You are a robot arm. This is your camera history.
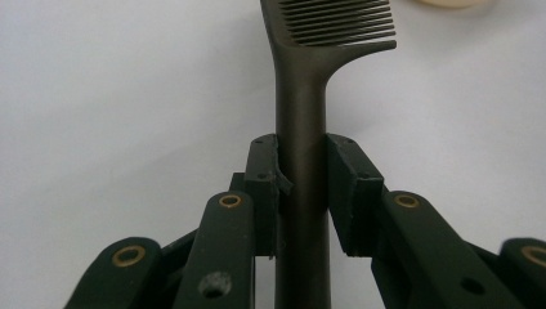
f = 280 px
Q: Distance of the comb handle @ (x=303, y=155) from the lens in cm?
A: 9 cm
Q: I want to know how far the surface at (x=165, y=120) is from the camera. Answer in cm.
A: 15 cm
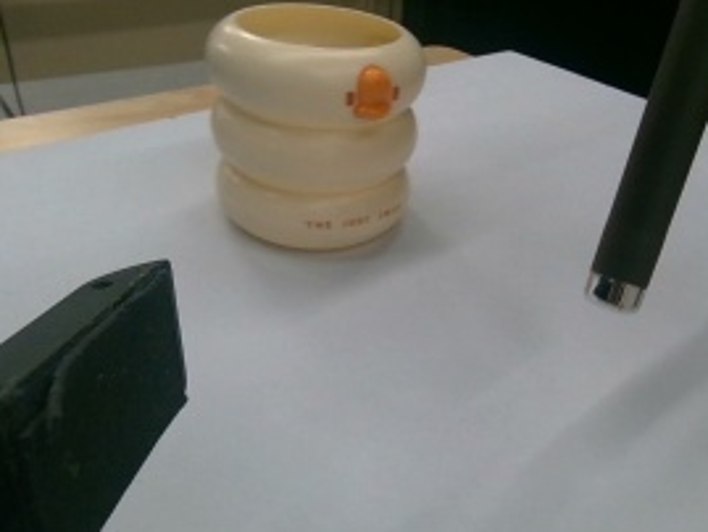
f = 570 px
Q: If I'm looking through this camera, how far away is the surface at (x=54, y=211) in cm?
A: 31 cm
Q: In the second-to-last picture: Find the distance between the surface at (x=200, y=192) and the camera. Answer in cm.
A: 14 cm
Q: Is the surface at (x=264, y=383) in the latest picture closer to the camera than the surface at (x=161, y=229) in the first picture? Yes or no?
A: no
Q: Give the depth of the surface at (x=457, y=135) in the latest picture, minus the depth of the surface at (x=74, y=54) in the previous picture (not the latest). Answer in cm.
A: 27 cm
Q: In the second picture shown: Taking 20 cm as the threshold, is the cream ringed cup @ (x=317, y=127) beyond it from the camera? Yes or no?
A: yes
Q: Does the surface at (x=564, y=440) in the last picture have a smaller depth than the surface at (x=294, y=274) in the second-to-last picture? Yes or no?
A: no
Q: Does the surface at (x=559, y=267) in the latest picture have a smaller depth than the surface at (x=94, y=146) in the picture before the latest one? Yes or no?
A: no
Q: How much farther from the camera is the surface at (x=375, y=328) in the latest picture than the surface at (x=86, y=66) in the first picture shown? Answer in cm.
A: 9 cm
